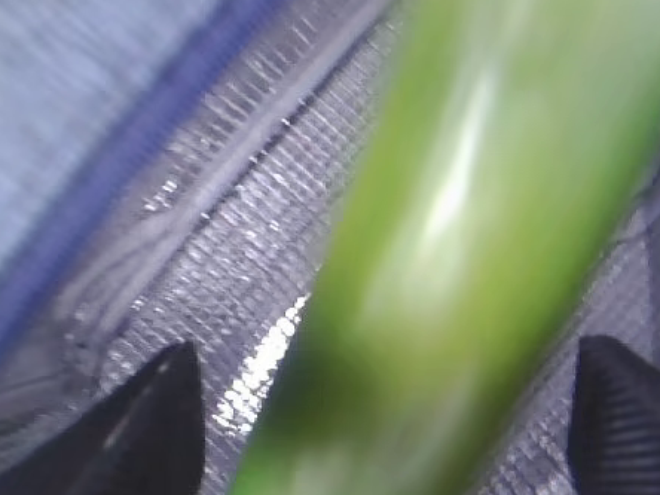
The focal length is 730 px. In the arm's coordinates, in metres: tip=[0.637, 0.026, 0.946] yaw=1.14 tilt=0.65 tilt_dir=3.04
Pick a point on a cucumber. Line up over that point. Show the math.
Cucumber: pixel (531, 100)
Spot straight below the gripper: (484, 371)
Gap right in the image ≈ 0.026 m
Gap up in the image ≈ 0.037 m
Image right, in the arm's axes = (cos(yaw), sin(yaw)) = (cos(1.14), sin(1.14)) = (0.418, 0.909)
Image up, in the arm's axes = (-sin(yaw), cos(yaw)) = (-0.909, 0.418)
Move = gap right × image right + gap up × image up = 0.026 × (0.418, 0.909) + 0.037 × (-0.909, 0.418) = (-0.023, 0.039) m
New position = tip + move = (0.637, 0.026) + (-0.023, 0.039) = (0.614, 0.065) m
Distance to move = √((-0.023)² + 0.039²) = 0.045 m
Lined up already (within 0.02 m)? 0.045 ≥ 0.02, so no
